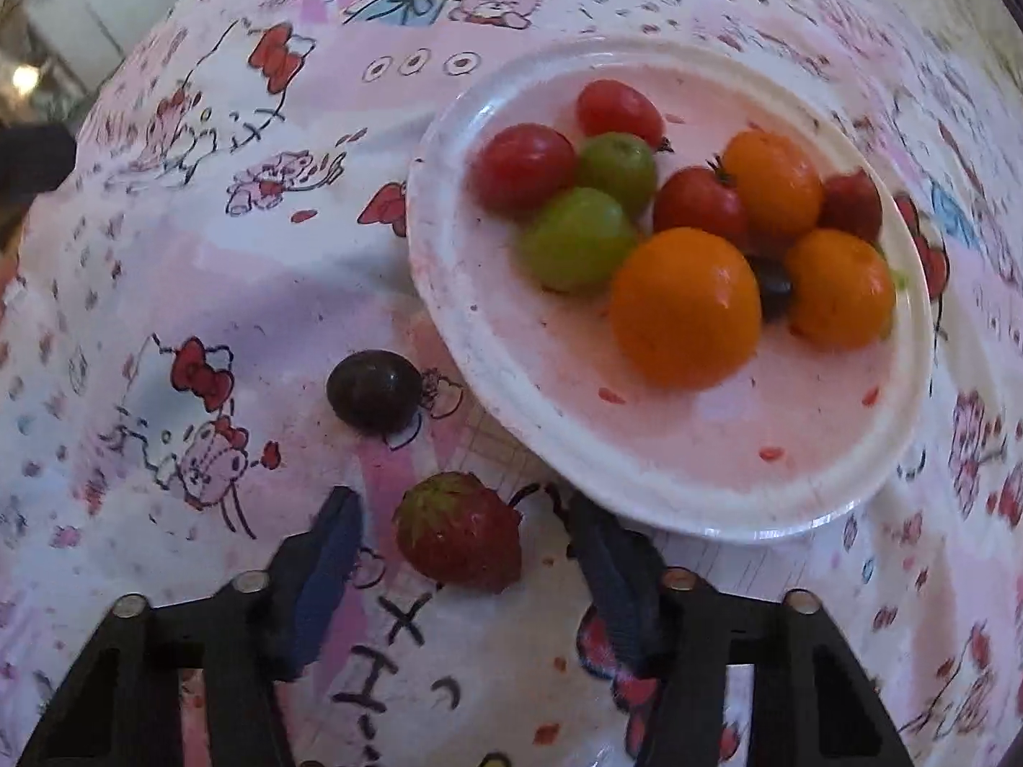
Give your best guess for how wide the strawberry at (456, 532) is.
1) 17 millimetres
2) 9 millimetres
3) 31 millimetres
3)
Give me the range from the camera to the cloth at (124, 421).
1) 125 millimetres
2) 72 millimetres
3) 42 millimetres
1)
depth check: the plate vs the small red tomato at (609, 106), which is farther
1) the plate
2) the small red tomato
2)
